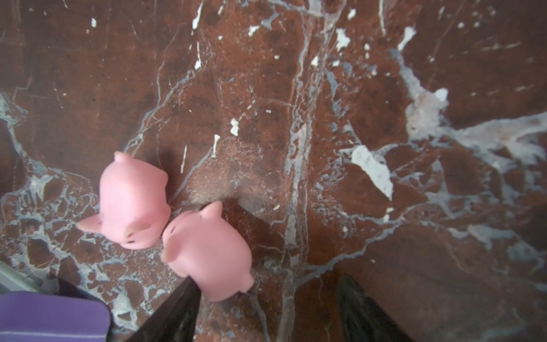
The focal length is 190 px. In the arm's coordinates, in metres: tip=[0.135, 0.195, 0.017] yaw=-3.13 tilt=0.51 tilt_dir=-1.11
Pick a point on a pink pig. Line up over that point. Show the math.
Pink pig: pixel (206, 250)
Where the gripper would land: (269, 271)
Gap right in the image: about -0.022 m
Gap up in the image: about 0.019 m
Image right, in the arm's axes = (cos(yaw), sin(yaw)) = (cos(-3.13), sin(-3.13)) = (-1.000, -0.012)
Image up, in the arm's axes = (-sin(yaw), cos(yaw)) = (0.012, -1.000)
Move = gap right * image right + gap up * image up = -0.022 * (-1.000, -0.012) + 0.019 * (0.012, -1.000) = (0.022, -0.019) m
New position = tip + move = (0.135, 0.195) + (0.022, -0.019) = (0.157, 0.176) m
Distance to move = sqrt(0.022^2 + (-0.019)^2) = 0.029 m
Already lined up (within 0.02 m)? 0.029 >= 0.02, so no
